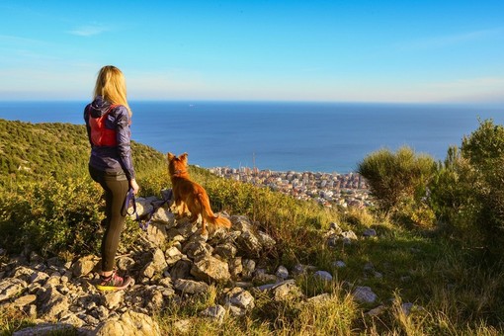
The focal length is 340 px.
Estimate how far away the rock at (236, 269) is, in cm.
468.4
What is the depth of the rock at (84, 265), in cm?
432.8
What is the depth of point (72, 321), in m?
3.319
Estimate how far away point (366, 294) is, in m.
4.121
